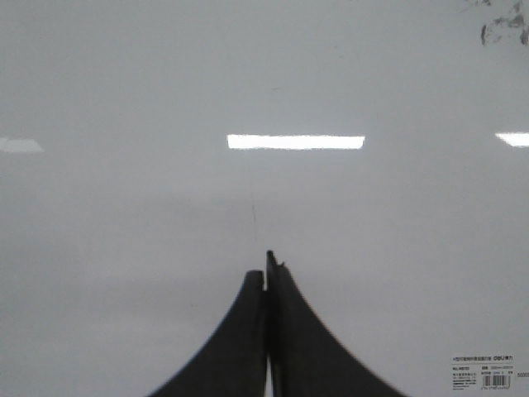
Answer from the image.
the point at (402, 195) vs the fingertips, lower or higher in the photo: Higher
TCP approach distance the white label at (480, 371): 14.6 cm
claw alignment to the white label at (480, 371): Right by 16.2 cm / down by 16.8 cm
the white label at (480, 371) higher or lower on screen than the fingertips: Lower
